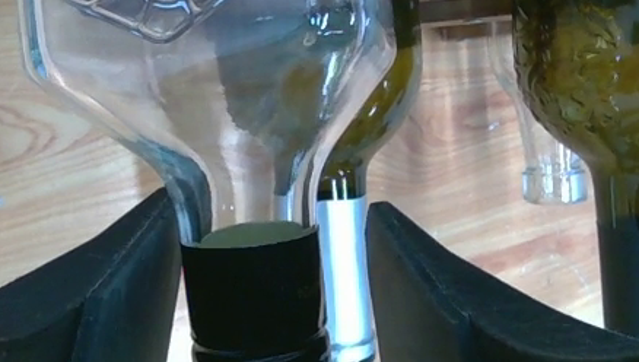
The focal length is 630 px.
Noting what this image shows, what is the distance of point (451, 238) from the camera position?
0.387 metres

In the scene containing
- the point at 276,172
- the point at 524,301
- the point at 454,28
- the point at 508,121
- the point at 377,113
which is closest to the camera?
the point at 524,301

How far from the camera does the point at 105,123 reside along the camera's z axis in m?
0.112

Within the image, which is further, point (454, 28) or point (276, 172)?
point (454, 28)

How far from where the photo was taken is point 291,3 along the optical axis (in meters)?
0.102

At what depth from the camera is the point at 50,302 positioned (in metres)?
0.080

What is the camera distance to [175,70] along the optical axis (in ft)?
0.334

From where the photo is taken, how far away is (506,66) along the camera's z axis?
1.327 feet

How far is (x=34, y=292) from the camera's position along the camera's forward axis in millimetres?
85

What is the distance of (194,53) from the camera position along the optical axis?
101mm

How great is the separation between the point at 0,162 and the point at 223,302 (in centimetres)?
16.5

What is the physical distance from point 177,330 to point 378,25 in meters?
0.213

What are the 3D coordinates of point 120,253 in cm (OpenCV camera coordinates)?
(-3.2, 1.2, 10.1)

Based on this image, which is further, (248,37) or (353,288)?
(353,288)

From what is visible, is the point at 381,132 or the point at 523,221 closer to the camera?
the point at 381,132

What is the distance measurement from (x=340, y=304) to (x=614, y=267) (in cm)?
9.1

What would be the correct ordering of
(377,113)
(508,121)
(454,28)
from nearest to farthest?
(377,113), (454,28), (508,121)

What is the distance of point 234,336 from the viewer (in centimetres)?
12.2

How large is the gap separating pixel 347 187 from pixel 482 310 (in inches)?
5.53

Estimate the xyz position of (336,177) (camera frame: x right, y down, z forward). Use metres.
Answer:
(0.005, -0.002, 0.222)

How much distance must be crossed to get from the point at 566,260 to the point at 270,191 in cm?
38.2

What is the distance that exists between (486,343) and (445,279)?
0.086ft

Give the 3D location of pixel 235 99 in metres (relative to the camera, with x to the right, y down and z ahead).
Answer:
(-0.015, -0.014, 0.106)
